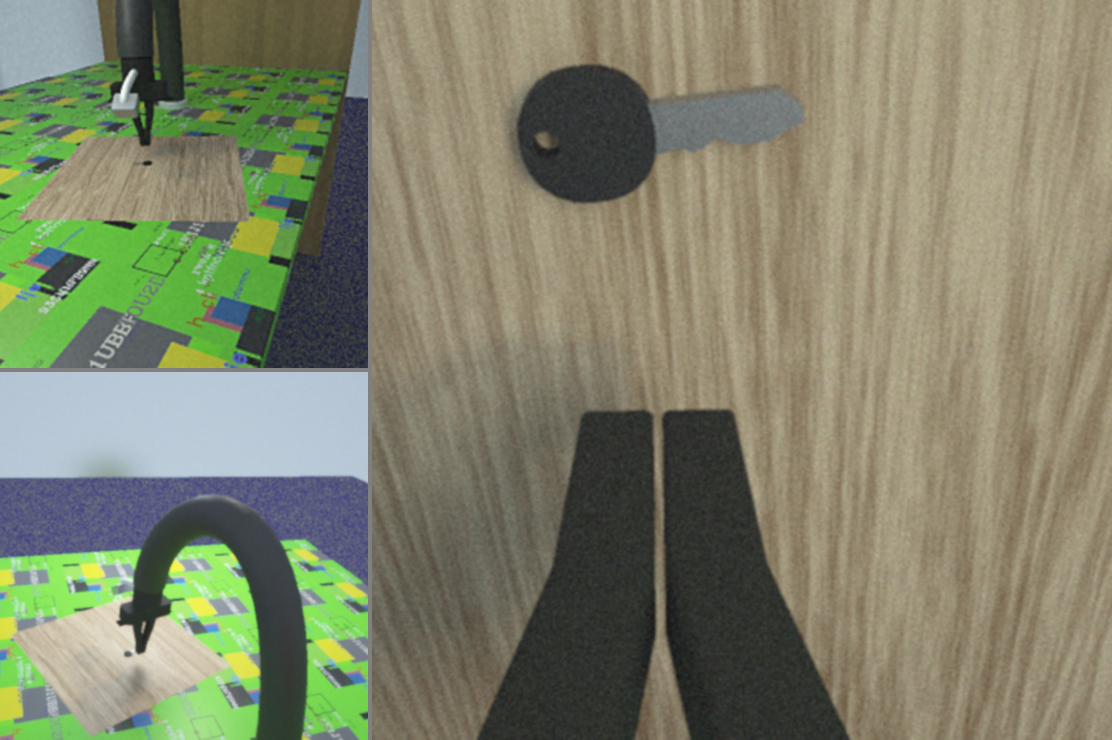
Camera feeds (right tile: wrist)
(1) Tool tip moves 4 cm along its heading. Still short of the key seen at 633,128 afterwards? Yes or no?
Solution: No
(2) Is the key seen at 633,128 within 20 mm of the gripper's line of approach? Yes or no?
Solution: No
